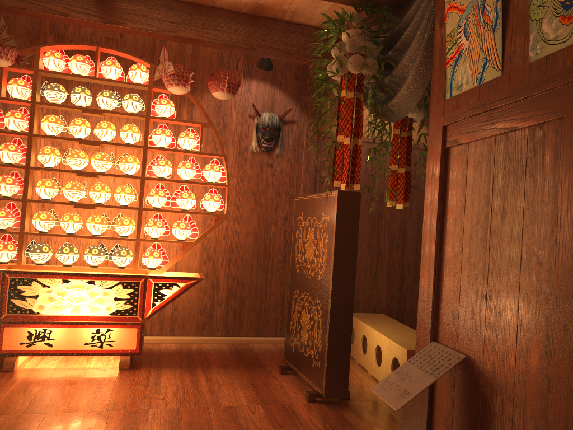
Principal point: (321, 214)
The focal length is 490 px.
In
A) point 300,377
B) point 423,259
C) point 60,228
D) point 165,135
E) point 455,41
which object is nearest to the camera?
point 455,41

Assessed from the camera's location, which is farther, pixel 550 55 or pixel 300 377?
pixel 300 377

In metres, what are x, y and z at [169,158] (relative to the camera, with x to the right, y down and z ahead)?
(-1.28, -0.48, 4.18)

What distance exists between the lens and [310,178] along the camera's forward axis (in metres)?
4.53

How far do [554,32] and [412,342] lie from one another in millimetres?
2152

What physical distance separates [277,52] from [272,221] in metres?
1.49

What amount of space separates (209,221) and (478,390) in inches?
116

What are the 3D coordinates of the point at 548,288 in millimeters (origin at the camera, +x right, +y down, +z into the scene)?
(713, 231, 1555)

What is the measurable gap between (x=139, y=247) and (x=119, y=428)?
4.69 ft

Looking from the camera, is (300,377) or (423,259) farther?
(300,377)

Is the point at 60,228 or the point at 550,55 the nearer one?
the point at 550,55

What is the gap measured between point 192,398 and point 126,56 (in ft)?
7.85

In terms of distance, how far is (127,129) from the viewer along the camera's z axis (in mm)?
3485

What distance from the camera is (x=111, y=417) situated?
2481 mm

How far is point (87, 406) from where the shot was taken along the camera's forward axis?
8.57 feet

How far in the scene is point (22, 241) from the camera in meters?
3.29

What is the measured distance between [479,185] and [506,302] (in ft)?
1.55

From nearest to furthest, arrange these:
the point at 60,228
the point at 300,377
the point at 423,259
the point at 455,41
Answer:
1. the point at 455,41
2. the point at 423,259
3. the point at 300,377
4. the point at 60,228

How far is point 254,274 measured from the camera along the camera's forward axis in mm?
4378

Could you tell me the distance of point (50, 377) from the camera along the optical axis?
9.97 ft

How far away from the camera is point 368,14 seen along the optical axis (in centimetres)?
302

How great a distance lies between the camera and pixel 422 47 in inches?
99.4

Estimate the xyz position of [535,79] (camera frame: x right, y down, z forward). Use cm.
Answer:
(71, -45, 164)
